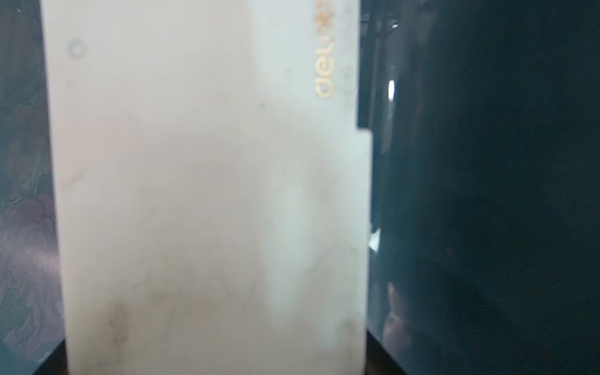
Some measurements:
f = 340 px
Find the depth of the spot at pixel (316, 336). In centimeters, please. Roughly is fine.
7
Which is nearer to the camera, would you say: the spot at pixel (59, 364) or the spot at pixel (387, 300)?
spot at pixel (59, 364)
Tell me the distance from the viewpoint to the spot at pixel (65, 241). In centimeters, please. Roughly is fine.
5
How far does the spot at pixel (82, 328) lie from the point of view of this shot? In centimeters, please. Roughly is fine.
6
How far is the spot at pixel (89, 373) from where the picture was taken? In centimeters, please. Roughly is fine.
6
Range to the spot at pixel (389, 103)? In centimeters, please. Roughly is fine.
11
